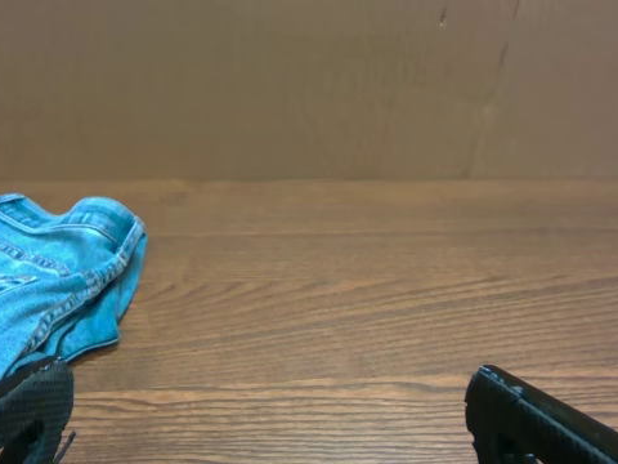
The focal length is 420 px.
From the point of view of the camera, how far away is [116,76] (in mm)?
511

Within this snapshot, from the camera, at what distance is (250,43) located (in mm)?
519

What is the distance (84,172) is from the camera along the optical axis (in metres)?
0.57

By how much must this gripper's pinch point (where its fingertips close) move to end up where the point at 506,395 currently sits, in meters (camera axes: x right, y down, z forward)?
(0.048, -0.002, -0.010)

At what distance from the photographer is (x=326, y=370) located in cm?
31.6

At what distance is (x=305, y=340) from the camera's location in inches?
13.41

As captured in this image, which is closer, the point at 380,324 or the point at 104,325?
the point at 104,325

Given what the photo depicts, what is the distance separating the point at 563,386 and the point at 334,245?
241 mm

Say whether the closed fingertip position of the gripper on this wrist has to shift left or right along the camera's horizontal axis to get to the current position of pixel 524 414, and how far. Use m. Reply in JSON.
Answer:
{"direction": "right", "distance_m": 0.048}

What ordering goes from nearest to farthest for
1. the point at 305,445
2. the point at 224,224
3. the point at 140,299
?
the point at 305,445 → the point at 140,299 → the point at 224,224

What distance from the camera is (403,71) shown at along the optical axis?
0.57m

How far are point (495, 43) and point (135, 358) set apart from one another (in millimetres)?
578

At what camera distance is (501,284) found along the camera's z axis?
17.07 inches

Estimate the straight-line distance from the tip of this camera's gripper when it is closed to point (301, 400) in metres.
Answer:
0.21

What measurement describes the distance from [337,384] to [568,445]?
0.820 feet

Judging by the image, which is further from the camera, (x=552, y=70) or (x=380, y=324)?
(x=552, y=70)

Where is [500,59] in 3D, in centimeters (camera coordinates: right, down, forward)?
(25.7, -23.3, 58.7)

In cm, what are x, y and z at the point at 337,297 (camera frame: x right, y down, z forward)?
(2.6, 6.1, 39.3)

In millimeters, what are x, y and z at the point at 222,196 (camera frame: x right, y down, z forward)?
(-118, -48, 557)

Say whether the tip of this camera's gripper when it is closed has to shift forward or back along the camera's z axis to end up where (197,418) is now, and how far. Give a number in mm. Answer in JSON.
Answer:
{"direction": "forward", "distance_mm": 174}

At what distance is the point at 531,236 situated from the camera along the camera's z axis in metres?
0.53

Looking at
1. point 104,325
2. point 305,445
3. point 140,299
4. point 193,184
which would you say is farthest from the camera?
point 193,184

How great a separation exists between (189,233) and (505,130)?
485 mm

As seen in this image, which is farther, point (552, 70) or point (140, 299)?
point (552, 70)

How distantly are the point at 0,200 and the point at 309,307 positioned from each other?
30.8 cm

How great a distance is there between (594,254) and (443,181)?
0.23 metres

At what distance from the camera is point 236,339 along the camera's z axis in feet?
1.10
